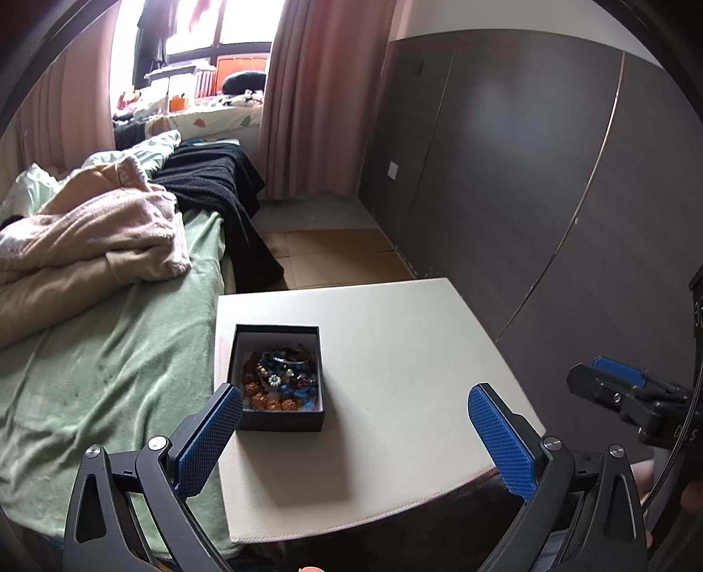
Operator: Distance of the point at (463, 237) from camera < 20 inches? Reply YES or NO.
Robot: NO
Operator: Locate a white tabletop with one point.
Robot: (396, 352)
